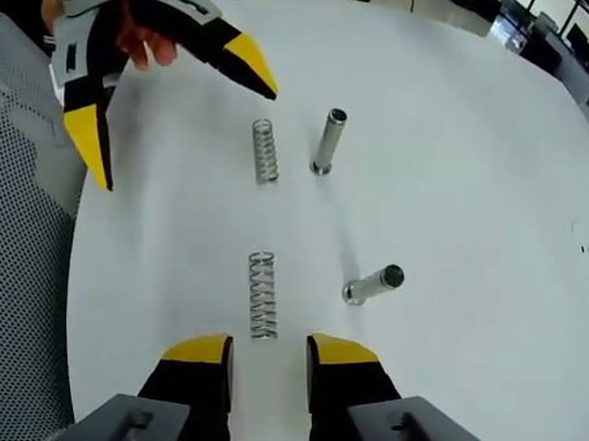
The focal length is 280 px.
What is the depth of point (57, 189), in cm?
20.0
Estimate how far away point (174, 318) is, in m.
0.159
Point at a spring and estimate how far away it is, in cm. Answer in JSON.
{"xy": [263, 281], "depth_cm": 16.9}
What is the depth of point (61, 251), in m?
0.194
